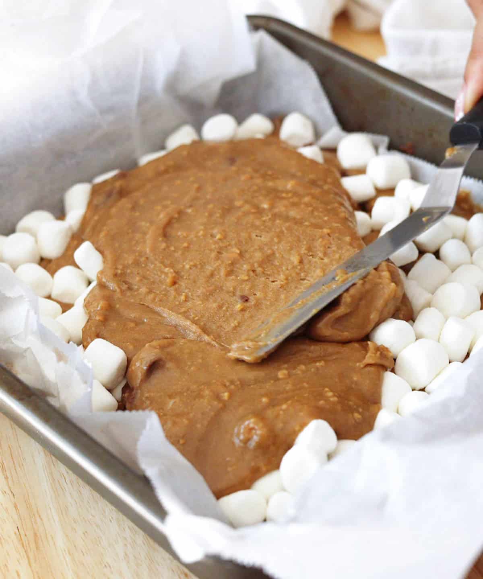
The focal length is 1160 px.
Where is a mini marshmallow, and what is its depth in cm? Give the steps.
Pixel: (106, 362)
Endpoints: (95, 339), (117, 384)
Size in pixels = √((117 - 95)² + (384 - 339)²) = 50 px
Actual size ≈ 1.4 cm
Depth = focal length × actual size / size in pixels = 1160 × 1.4 / 50 = 32.5 cm
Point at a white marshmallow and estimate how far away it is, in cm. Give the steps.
Pixel: (421, 362)
Endpoints: (401, 377), (442, 346)
Size in pixels = √((442 - 401)² + (377 - 346)²) = 51 px
Actual size ≈ 1.4 cm
Depth = focal length × actual size / size in pixels = 1160 × 1.4 / 51 = 31.8 cm
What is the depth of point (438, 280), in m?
0.353
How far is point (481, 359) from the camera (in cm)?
29.4
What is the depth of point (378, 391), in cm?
31.4
